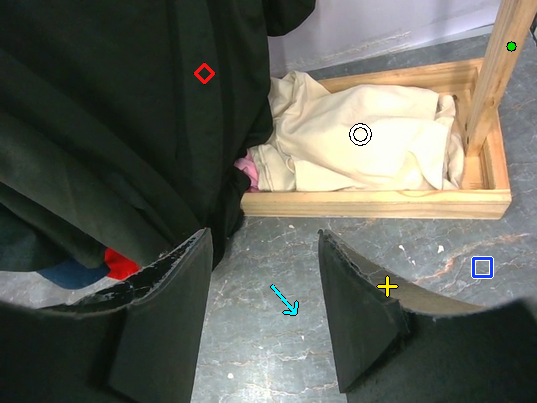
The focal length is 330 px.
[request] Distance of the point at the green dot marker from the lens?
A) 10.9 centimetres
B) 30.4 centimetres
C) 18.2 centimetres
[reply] B
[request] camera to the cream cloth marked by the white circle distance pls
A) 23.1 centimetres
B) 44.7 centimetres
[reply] B
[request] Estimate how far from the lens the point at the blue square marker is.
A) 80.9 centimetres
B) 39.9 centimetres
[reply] B
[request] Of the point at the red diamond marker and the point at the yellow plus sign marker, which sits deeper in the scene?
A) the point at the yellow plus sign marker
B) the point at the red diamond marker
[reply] B
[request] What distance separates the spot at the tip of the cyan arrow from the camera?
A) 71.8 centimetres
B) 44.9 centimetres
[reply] B
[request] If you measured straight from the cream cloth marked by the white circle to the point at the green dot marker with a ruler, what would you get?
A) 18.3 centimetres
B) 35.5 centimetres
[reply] A
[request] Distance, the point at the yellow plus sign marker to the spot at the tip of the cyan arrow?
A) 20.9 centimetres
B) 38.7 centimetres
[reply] B
